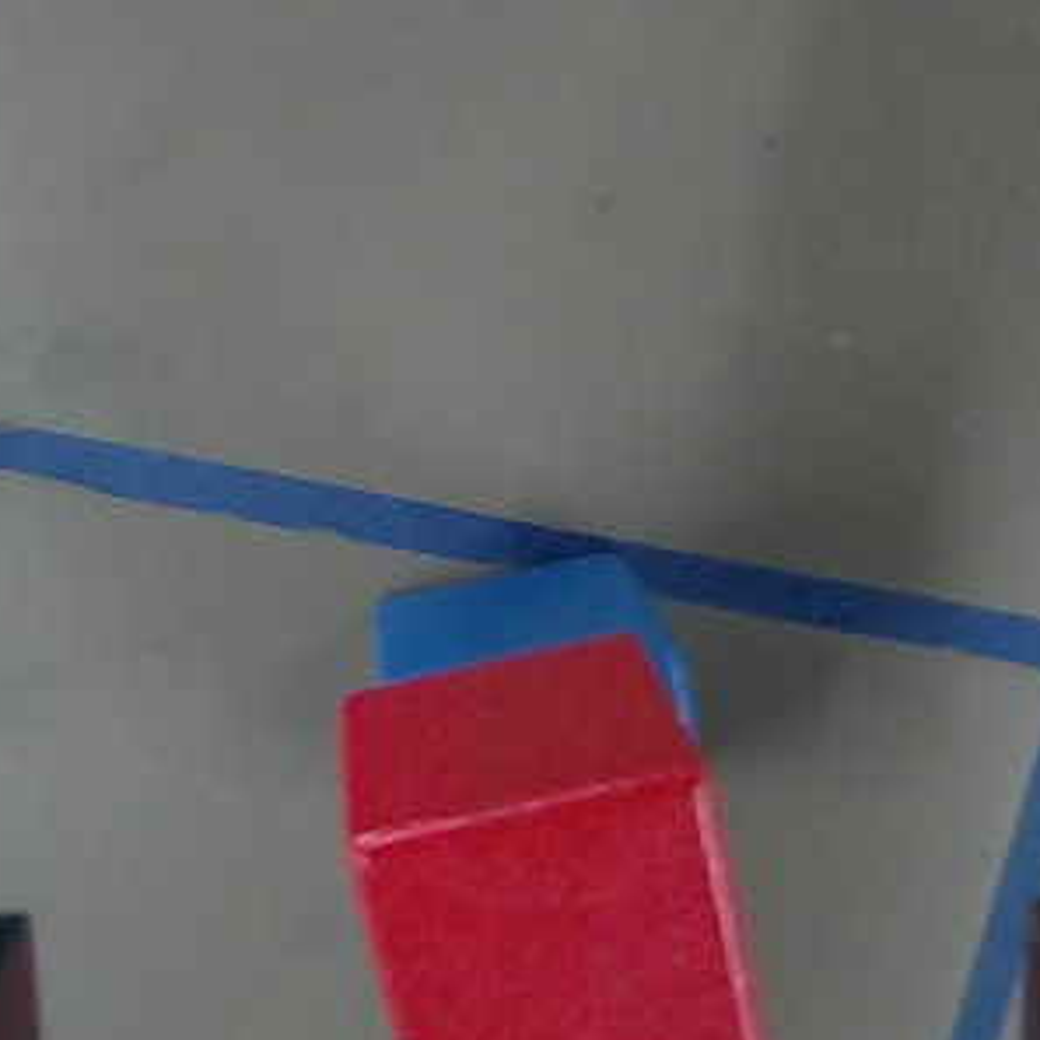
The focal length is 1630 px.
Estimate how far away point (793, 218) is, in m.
0.297
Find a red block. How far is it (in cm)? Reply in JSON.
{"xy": [537, 845], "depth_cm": 20.3}
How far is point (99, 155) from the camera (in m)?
0.288
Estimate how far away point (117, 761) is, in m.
0.312
